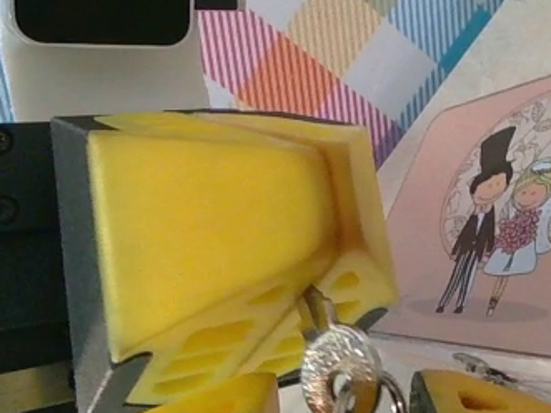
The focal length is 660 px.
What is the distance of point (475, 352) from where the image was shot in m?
0.310

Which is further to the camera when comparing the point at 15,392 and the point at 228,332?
the point at 15,392

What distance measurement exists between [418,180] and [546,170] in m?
0.118

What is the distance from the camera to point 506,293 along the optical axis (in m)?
0.312

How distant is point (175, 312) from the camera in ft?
0.303

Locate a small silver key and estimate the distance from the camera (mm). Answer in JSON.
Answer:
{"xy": [347, 368], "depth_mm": 90}

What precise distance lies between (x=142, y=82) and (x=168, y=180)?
3.49 inches

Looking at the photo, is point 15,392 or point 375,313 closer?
point 375,313

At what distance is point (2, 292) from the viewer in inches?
5.58

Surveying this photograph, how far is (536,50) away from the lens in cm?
57.2

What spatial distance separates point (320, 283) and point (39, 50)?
0.352 ft

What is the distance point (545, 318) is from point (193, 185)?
0.776 ft

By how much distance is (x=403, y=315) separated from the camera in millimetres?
374

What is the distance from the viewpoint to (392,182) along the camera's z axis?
670mm

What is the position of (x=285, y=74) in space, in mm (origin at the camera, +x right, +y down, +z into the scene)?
(12, -152, 743)

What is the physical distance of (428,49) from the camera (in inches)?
30.15

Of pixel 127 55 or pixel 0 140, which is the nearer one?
pixel 0 140

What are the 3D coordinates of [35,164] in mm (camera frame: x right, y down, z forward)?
(-51, -9, 145)
